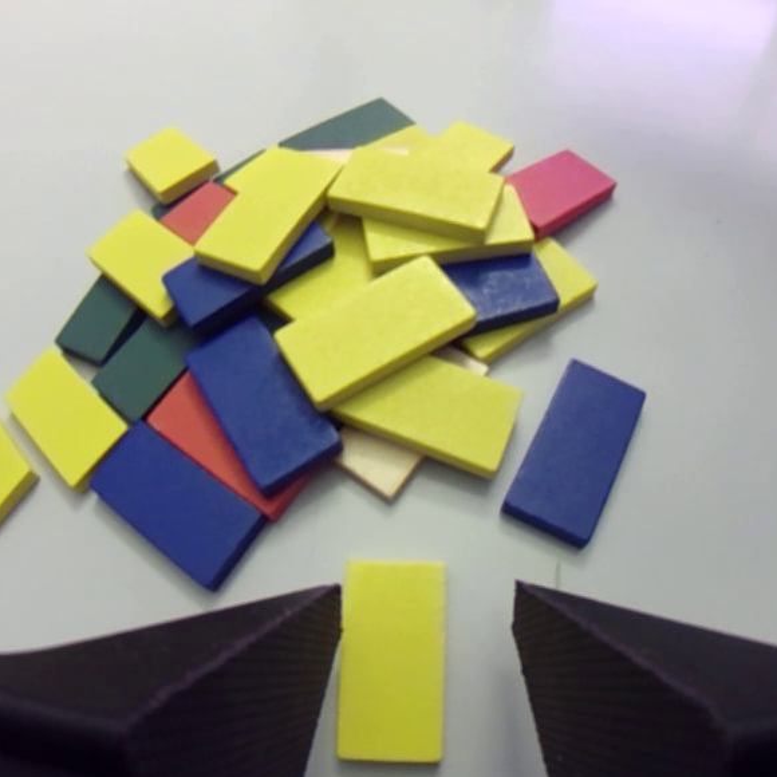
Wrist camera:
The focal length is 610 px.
the yellow domino brick at (391, 591) est. width: 2.1 cm
camera-to-yellow domino brick at (391, 591) distance: 12.5 cm
